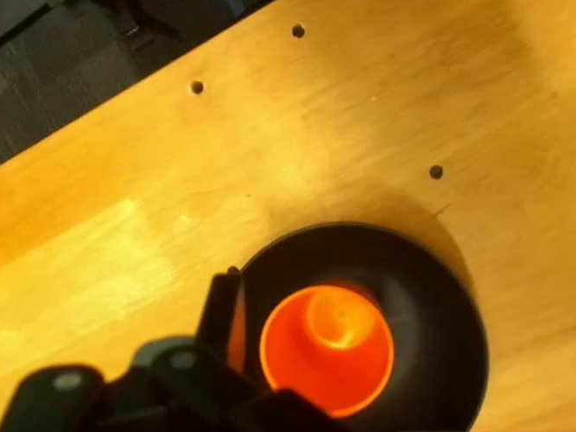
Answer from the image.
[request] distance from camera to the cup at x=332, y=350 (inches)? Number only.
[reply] 17.9
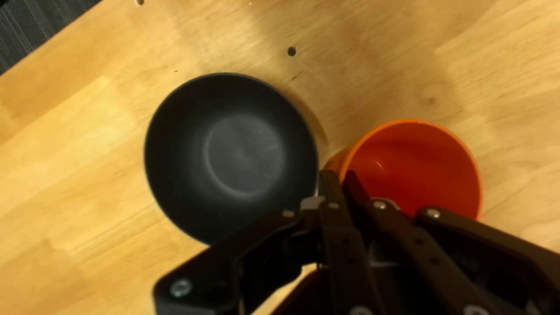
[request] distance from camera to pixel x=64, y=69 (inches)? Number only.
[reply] 15.3
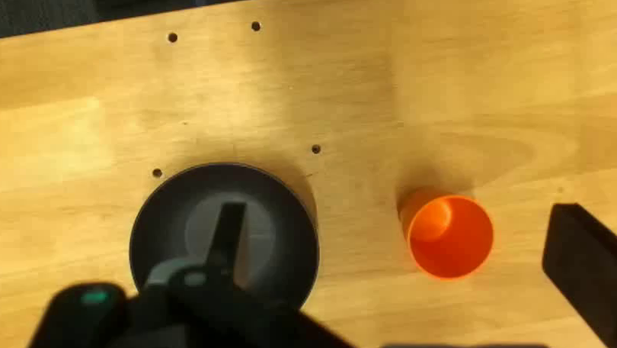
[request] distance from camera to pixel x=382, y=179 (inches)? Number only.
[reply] 22.5
